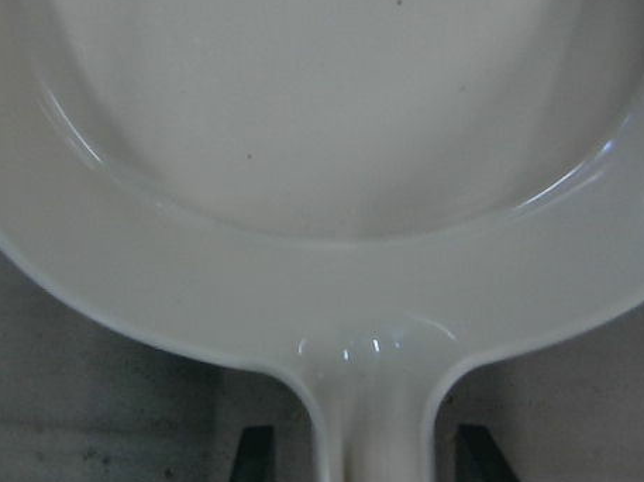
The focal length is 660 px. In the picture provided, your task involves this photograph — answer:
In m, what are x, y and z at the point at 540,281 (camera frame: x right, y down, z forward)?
(0.055, 0.010, 0.167)

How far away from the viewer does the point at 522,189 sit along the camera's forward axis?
0.208 meters

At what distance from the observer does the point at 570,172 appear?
8.12 inches

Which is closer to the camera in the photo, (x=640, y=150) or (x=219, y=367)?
(x=640, y=150)

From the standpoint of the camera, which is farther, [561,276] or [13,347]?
[13,347]

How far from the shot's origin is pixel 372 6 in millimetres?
201

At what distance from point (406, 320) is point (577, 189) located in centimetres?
7.9

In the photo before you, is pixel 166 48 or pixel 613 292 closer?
pixel 613 292

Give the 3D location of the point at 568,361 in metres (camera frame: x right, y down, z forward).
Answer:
(0.084, 0.041, 0.224)

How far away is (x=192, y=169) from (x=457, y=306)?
3.80 inches

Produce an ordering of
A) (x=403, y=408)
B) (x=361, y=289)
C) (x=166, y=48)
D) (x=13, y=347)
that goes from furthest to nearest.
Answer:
(x=13, y=347) > (x=166, y=48) > (x=361, y=289) > (x=403, y=408)

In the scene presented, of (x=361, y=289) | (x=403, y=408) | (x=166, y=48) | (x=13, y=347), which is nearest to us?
(x=403, y=408)

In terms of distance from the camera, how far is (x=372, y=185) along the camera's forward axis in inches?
8.30

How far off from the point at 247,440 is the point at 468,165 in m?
0.110

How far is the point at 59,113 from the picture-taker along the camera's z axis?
0.203 meters

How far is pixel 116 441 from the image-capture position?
23.2cm

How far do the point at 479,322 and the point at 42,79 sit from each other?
14.9cm

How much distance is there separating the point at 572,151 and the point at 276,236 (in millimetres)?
97

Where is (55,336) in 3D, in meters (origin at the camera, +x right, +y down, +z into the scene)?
(-0.092, 0.033, 0.225)

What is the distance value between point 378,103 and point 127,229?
86 mm

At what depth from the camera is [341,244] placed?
0.211m

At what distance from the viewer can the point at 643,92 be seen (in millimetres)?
202

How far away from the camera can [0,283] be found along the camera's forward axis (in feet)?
0.729
